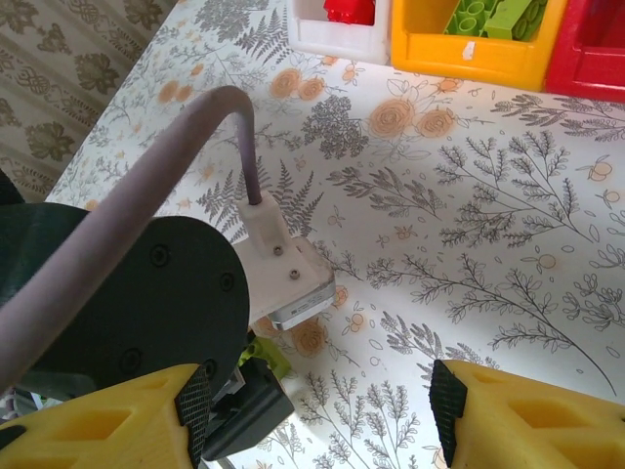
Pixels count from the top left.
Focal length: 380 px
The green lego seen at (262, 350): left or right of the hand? left
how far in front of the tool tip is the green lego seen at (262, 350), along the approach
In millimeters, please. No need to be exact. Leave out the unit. 155
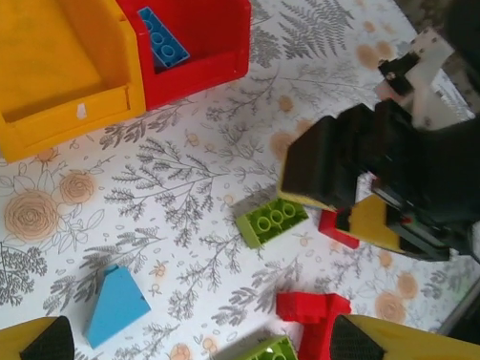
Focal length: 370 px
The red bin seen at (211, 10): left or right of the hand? right
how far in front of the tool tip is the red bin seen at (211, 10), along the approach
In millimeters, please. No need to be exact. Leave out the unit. 341
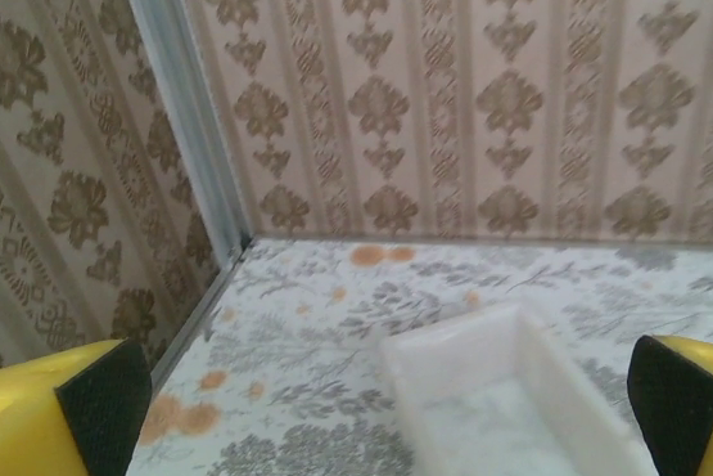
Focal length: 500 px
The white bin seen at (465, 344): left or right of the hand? right
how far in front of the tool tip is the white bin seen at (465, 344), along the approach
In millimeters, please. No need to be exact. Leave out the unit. 222
